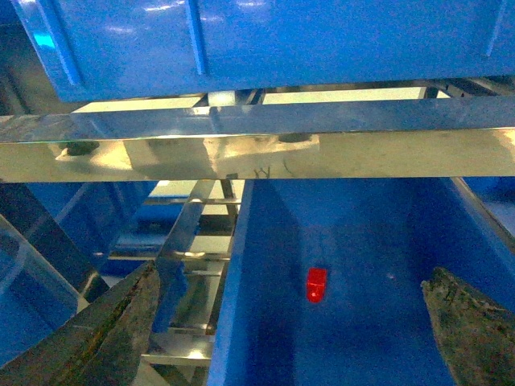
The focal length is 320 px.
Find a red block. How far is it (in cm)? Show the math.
Position in the image: (315, 283)
Edge pixels: (314, 303), (317, 267)
Size in pixels = sqrt((317 - 314)**2 + (303 - 267)**2) = 36 px
Actual size ~ 6.2 cm
Depth = focal length * actual size / size in pixels = 320 * 6.2 / 36 = 55.1 cm
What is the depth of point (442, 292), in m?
0.09
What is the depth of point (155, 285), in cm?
9.6
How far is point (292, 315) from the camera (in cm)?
55.6
